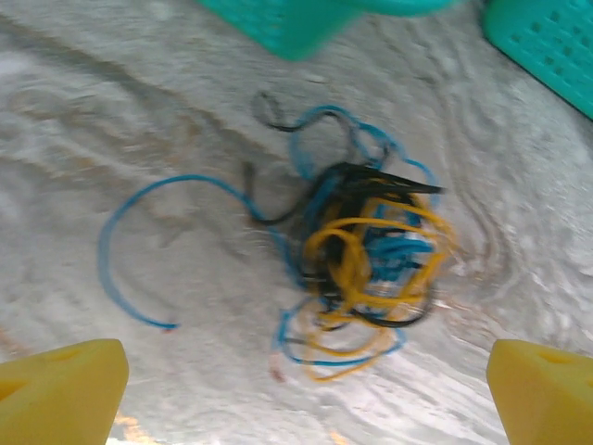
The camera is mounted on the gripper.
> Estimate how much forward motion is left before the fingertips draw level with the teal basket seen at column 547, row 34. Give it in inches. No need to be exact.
6 in
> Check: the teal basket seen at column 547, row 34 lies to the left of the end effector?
No
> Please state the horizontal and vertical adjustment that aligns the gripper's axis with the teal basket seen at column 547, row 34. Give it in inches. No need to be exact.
5 in to the right, 3 in up
